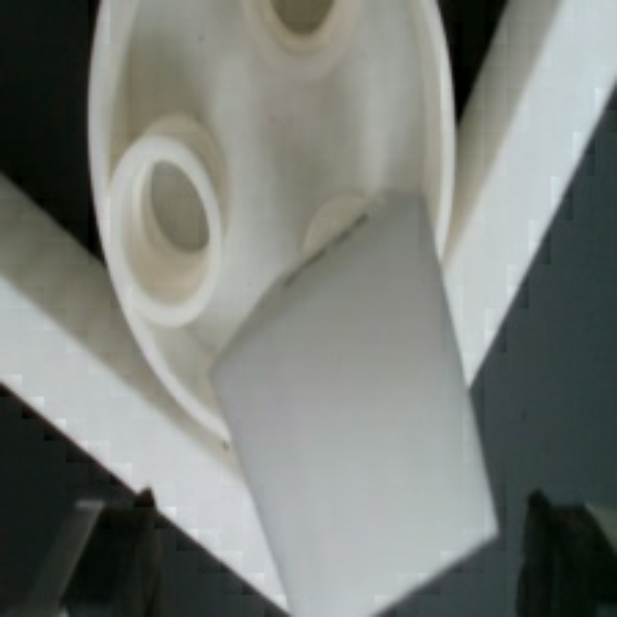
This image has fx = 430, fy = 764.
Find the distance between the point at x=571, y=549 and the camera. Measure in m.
Close to 0.073 m.
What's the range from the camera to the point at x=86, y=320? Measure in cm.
The camera is 14.0 cm from the point at x=86, y=320.
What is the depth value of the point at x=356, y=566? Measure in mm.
78 mm from the camera.
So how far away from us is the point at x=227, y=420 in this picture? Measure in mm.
The point at x=227, y=420 sits about 71 mm away.
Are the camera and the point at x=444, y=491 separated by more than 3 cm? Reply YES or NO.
YES
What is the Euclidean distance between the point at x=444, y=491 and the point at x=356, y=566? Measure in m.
About 0.017 m.
